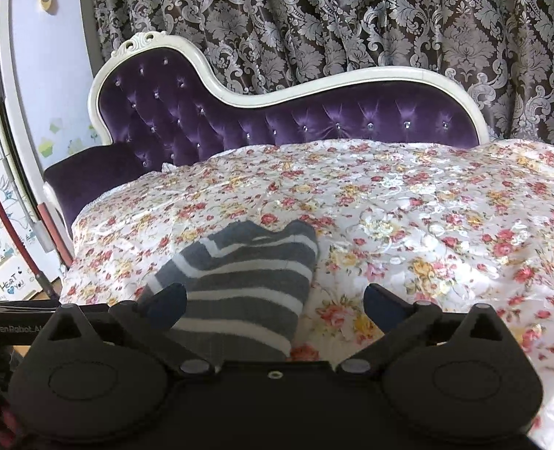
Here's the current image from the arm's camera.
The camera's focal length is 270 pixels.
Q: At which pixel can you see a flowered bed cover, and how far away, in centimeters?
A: (438, 210), 32.2 centimeters
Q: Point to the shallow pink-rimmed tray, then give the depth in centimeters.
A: I don't see the shallow pink-rimmed tray anywhere in the frame.
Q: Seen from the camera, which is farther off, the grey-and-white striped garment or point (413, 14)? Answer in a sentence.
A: The farther one is point (413, 14).
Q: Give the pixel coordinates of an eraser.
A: I don't see the eraser anywhere in the frame.
